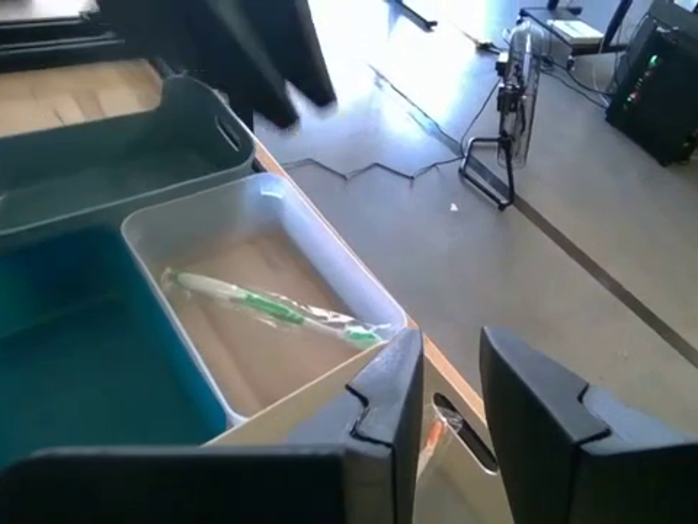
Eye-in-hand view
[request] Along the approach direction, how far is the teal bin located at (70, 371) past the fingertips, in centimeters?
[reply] ~17.1 cm
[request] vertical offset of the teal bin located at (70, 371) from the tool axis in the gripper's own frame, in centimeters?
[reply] 12.4 cm down
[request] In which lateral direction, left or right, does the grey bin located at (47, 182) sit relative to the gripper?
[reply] Left
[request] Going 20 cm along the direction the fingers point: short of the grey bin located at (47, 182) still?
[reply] Yes
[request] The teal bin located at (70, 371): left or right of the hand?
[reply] Left
